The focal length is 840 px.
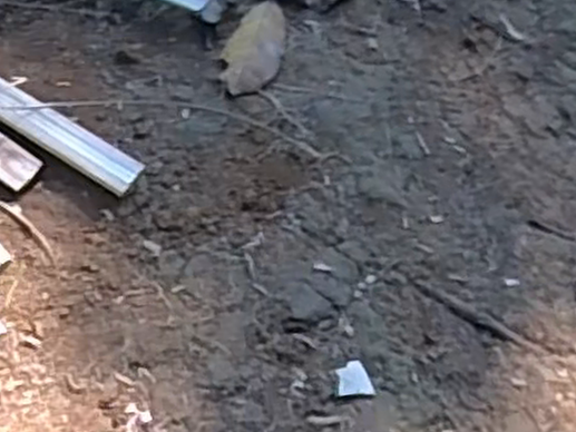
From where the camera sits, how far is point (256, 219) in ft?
2.293

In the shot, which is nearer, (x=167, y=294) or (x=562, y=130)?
(x=167, y=294)

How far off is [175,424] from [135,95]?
11.72 inches

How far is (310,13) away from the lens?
0.841 metres

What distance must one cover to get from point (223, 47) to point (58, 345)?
0.326 metres

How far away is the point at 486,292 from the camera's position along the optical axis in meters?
0.705

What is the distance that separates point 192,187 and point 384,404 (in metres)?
0.229

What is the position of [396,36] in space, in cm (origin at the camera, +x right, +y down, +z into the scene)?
(10.7, -18.1, 85.1)

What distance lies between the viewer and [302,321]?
0.654 m

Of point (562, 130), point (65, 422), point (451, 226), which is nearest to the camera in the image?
point (65, 422)

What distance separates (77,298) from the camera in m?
0.633

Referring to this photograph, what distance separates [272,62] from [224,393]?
322mm

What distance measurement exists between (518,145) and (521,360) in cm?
21.6

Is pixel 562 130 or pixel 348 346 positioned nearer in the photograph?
pixel 348 346

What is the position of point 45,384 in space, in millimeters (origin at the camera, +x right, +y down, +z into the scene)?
(-174, 121, 598)

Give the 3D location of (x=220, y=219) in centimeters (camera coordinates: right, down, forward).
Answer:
(-5.7, 0.3, 69.4)

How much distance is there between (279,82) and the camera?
78.0 centimetres

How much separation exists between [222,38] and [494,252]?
0.313m

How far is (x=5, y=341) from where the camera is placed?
605mm

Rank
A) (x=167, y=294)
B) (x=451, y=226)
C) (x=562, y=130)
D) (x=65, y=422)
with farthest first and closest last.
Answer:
(x=562, y=130) → (x=451, y=226) → (x=167, y=294) → (x=65, y=422)

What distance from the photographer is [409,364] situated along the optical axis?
0.654 m

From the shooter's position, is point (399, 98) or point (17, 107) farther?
point (399, 98)

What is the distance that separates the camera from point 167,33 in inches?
31.12
